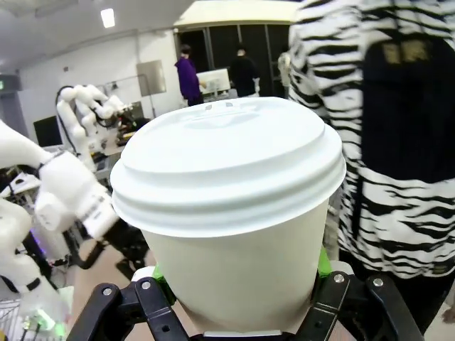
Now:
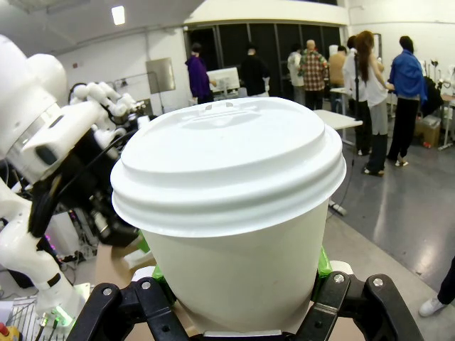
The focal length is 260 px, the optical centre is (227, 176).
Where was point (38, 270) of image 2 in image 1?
[19, 274]
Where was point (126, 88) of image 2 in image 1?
[117, 91]
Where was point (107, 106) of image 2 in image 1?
[94, 108]
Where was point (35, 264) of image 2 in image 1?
[16, 268]
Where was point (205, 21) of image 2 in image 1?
[196, 23]
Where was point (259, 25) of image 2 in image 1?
[249, 26]
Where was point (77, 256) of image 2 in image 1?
[67, 260]
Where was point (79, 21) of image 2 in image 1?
[69, 24]
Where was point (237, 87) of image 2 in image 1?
[228, 88]
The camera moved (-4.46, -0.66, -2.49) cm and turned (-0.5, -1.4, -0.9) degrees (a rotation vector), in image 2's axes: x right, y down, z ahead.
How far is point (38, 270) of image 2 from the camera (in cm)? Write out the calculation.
In image 1: (19, 274)
Lens distortion: too large to triangulate
Depth ≈ 58.9 cm
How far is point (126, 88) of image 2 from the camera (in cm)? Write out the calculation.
In image 1: (117, 91)
Lens distortion: too large to triangulate
Depth ≈ 576.8 cm
